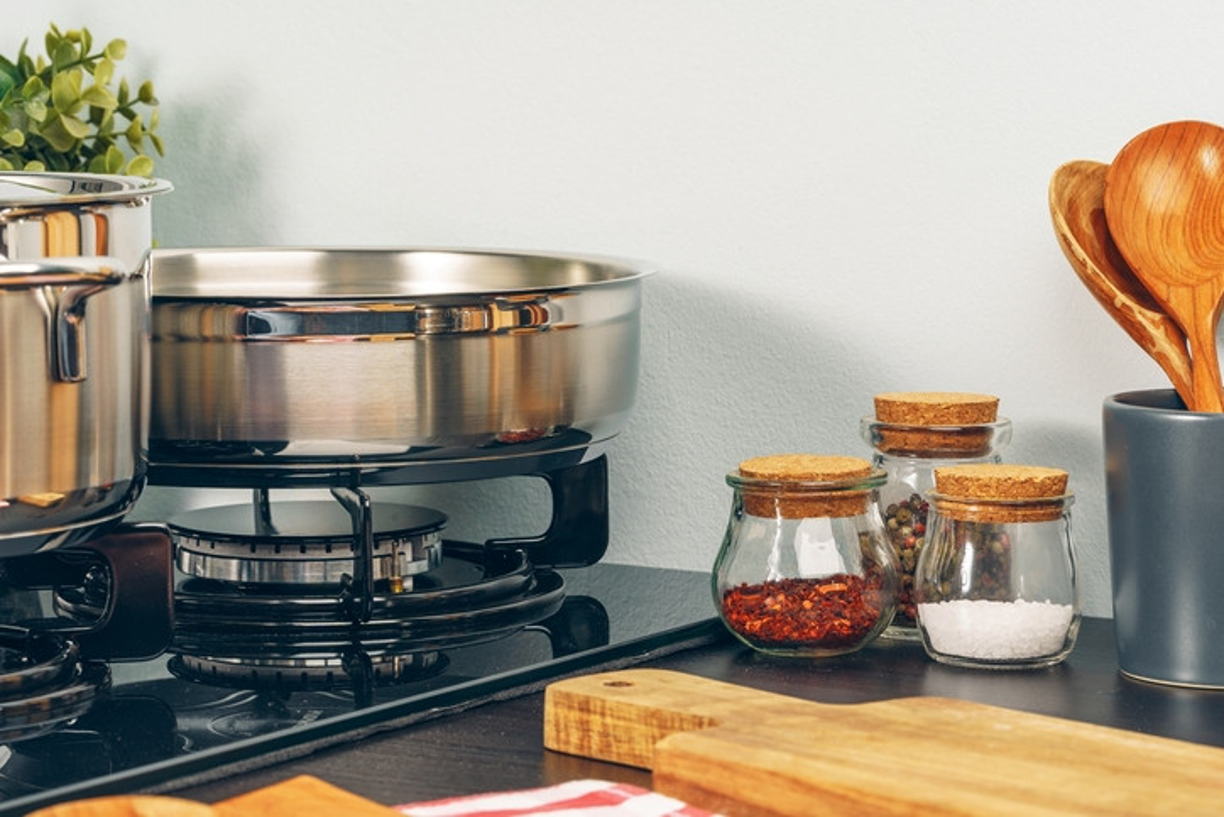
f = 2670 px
The distance between the lens and the glass spice jar seen at 915,464 is 1214mm.
Along the camera's viewing axis, the cork lid seen at 805,484 is 1158mm out.
The direct distance between the jar with white salt seen at 998,569 and the wooden spoon seen at 1113,269 works out to 142mm.
The real-world distance between the glass spice jar seen at 915,464 and the saucepan seen at 387,359 is approximately 247mm.
The wooden spoon seen at 1113,269 appears at a camera distance of 1168mm.
